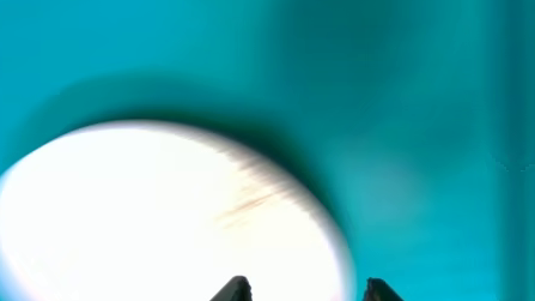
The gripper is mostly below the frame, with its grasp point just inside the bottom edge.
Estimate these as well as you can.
Give the fingertip-relative position of the teal tray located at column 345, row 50, gripper frame. (Unit: inches) A rough figure will do. Number only. Use signs: + is right and down and forward.
Answer:
1, -2, 4
